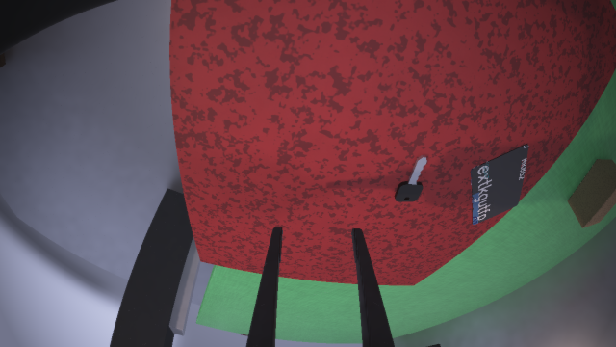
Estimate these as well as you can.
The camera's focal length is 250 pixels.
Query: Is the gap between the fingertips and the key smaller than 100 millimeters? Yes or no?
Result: Yes
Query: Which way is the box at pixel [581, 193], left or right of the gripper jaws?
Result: Right
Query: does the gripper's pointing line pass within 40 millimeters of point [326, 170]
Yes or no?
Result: Yes
